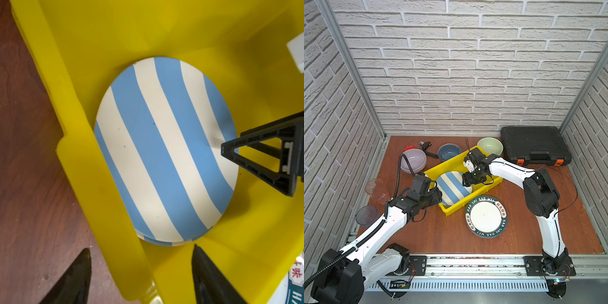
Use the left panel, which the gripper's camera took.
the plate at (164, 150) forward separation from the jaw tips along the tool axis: 0.120 meters
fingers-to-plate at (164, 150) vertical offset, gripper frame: up 0.005 meters
